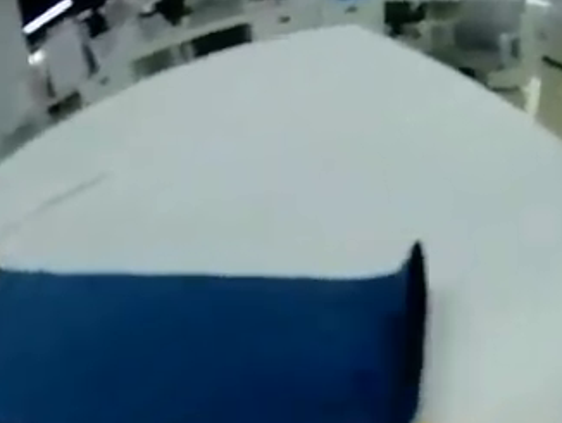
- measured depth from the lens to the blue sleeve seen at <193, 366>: 6.5 in.
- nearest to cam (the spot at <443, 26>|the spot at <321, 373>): The spot at <321, 373>.
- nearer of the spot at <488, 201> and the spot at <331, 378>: The spot at <331, 378>.
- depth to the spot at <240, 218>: 10.2 in.
